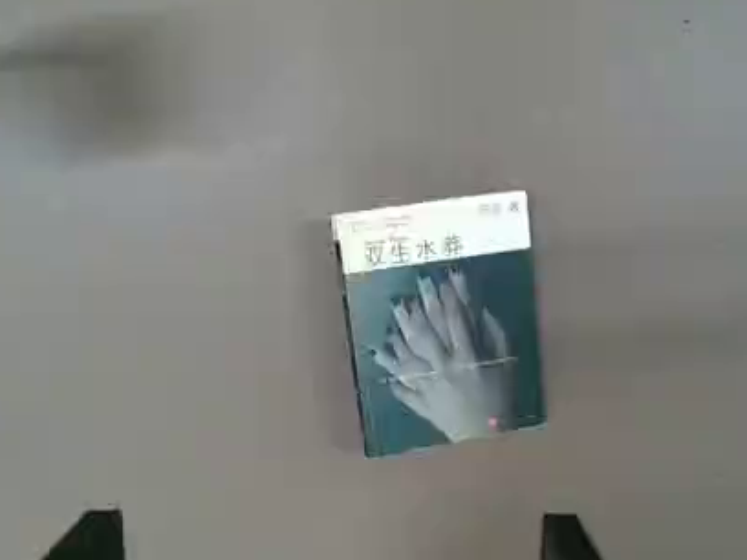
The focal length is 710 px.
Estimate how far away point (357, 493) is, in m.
0.662
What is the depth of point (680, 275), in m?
0.623
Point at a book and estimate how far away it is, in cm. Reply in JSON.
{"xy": [438, 273], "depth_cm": 60.0}
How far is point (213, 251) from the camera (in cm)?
62.7
